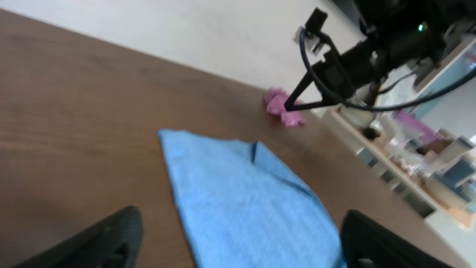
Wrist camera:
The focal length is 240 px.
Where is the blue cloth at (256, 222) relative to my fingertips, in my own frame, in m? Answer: right: 0.026, then down: 0.205, then forward: 0.194
